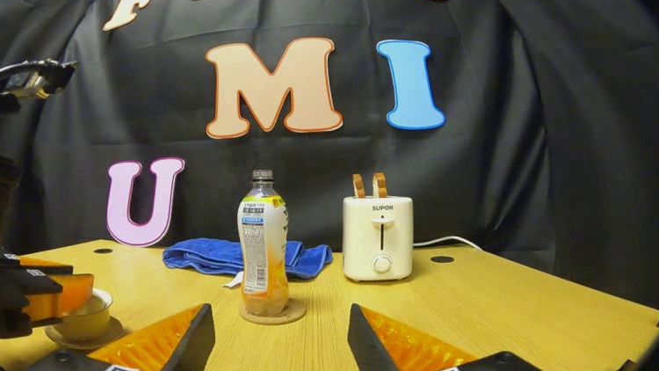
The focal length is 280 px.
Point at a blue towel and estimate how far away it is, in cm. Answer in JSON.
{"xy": [207, 254], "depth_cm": 60.2}
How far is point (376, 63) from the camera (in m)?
0.694
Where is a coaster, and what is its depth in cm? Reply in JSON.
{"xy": [293, 309], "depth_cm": 37.6}
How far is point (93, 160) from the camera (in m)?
0.834
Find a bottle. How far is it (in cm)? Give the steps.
Location: (263, 213)
Edge pixels: (241, 243), (286, 243)
Size in pixels = 286 - 241 = 45 px
Actual size ~ 5.7 cm
Distance from the camera = focal length * actual size / size in pixels = 280 * 5.7 / 45 = 35.5 cm
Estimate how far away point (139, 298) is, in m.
0.394
